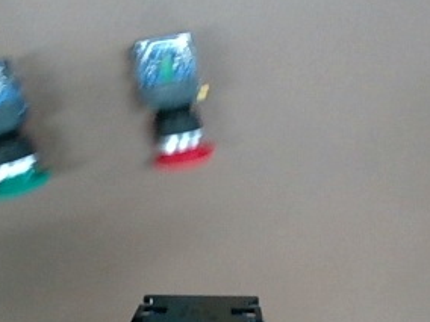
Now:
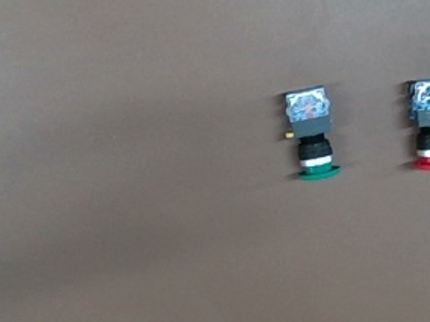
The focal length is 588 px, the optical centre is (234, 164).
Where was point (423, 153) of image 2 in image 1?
[163, 146]
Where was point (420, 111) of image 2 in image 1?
[145, 88]
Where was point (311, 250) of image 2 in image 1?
[38, 286]
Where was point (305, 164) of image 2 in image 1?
out of view
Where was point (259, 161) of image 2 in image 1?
out of view
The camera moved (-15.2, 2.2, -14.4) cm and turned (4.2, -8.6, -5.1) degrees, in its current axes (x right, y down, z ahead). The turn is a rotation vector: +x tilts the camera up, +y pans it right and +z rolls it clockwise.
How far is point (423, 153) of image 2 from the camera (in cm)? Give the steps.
Match in image 1: (163, 146)
Lens distortion: small
With the camera's turn undone = (163, 146) rotated by (-4.2, 8.6, 5.1) degrees = (251, 187)
Shift in x = 251 - 423 = -172 px
Pixels from centre = 251 - 234 = 17 px
Depth = (focal length * move right - pixels from centre * move ahead) / shift = (588 * (-15.2) - 17 * (-14.4)) / (-172) = (-8937.6 - (-244.8)) / (-172) = -8692.8 / (-172) = 50.5 cm
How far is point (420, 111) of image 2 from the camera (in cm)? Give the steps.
Match in image 1: (145, 88)
Lens distortion: small
With the camera's turn undone = (145, 88) rotated by (-4.2, 8.6, 5.1) degrees = (239, 129)
Shift in x = 239 - 420 = -181 px
Pixels from centre = 239 - 234 = 5 px
Depth = (focal length * move right - pixels from centre * move ahead) / shift = (588 * (-15.2) - 5 * (-14.4)) / (-181) = (-8937.6 - (-72)) / (-181) = -8865.6 / (-181) = 49.0 cm
